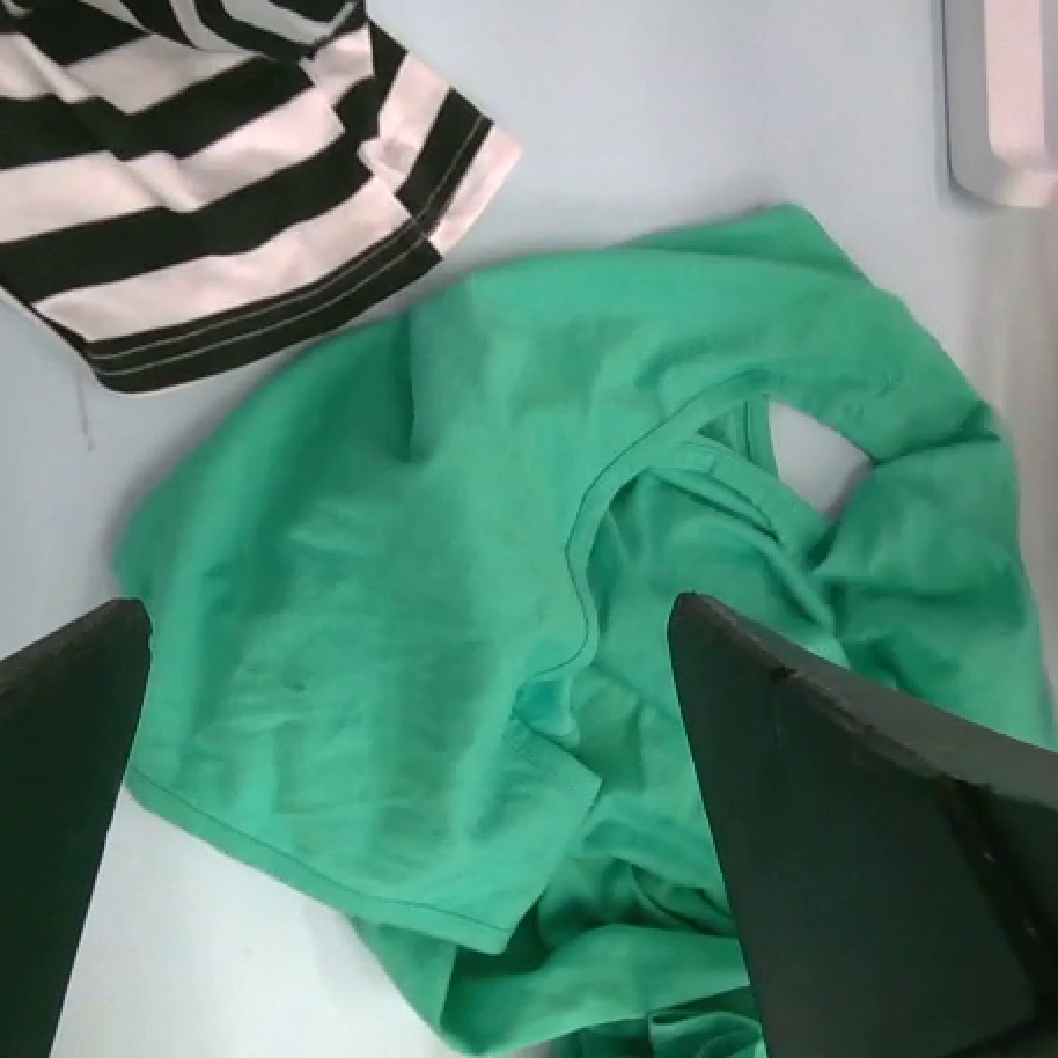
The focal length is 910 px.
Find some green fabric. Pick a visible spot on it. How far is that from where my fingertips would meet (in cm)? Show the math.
Where the fingertips would meet: at (406, 617), depth ≈ 14.9 cm
Green fabric: at (413, 572), depth ≈ 26.7 cm
Forward = object depth − fingertip depth = 26.7 − 14.9 = 11.8 cm
Right of the fingertips ≈ 0.1 cm
Down from the fingertips ≈ 0.1 cm
Straight-line distance = √(forward² + right² + down²) = √(11.8² + 0.1² + 0.1²) = 11.8 cm
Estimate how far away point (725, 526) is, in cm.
33.2
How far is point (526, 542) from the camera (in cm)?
26.9
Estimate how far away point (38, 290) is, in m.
0.27
